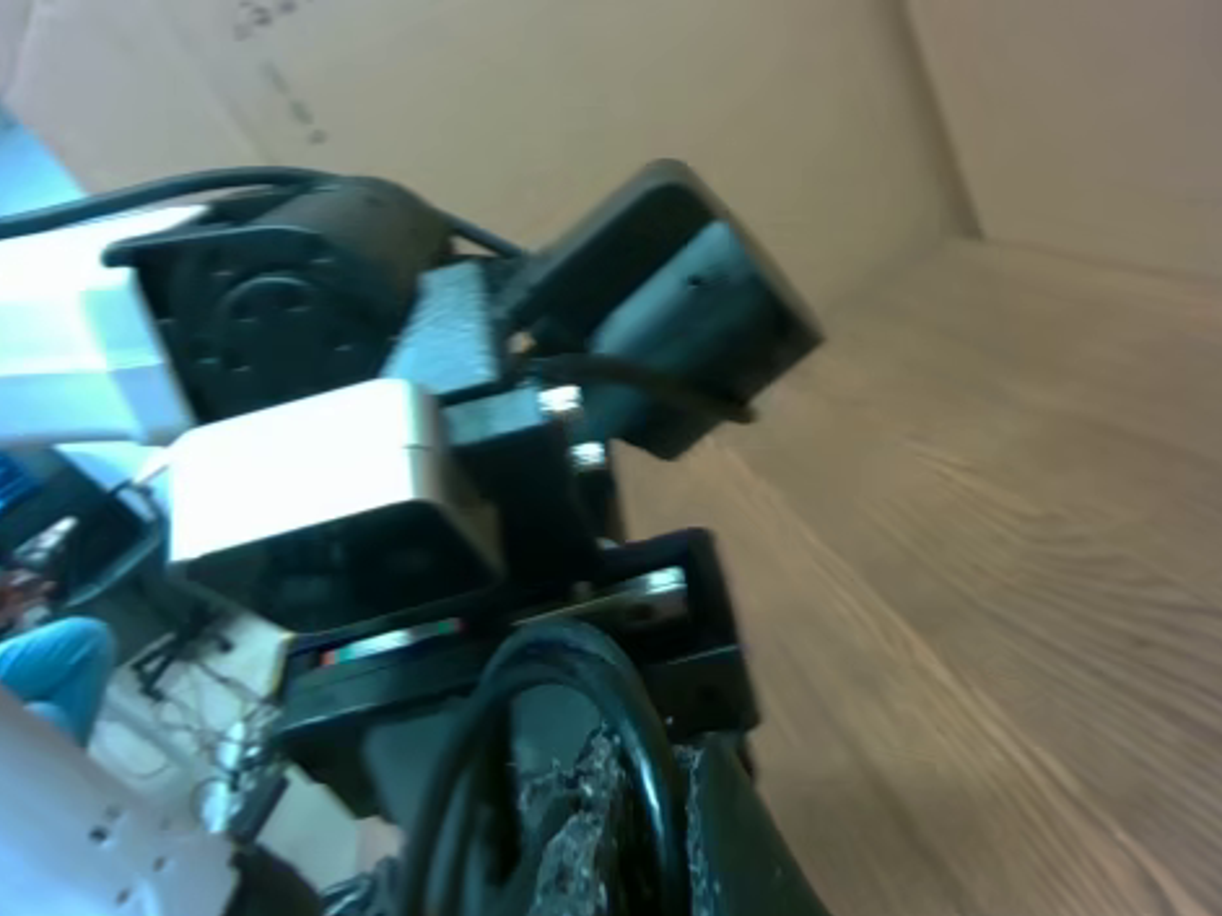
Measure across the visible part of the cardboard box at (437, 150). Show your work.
Actual span: about 87.2 cm
Endpoints: (55, 150), (943, 150)
Span in the image = 943 - 55 = 888 px
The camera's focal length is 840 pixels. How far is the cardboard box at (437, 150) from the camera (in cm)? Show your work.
Distance from the camera = focal length * actual span / span in the image = 840 * 87.2 / 888 = 82.5 cm
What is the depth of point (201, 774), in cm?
266.4
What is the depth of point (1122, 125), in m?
0.67
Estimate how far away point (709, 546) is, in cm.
18.7
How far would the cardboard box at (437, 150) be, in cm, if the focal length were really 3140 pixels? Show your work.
Distance from the camera = focal length * actual span / span in the image = 3140 * 87.2 / 888 = 308.3 cm
